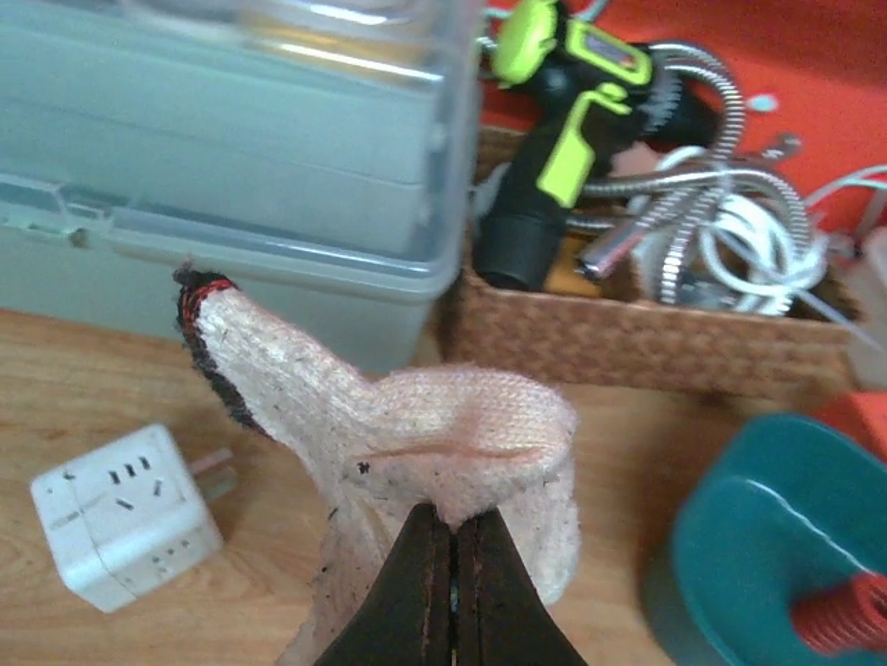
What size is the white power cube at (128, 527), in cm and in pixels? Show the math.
Physical size ≈ 7.3 cm
Opposite edges: (93, 451), (156, 589)
Apparent size = √((156 − 93)² + (589 − 451)²) = 152 px
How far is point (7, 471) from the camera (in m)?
0.283
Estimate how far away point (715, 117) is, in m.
0.392
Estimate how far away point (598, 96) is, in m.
0.349
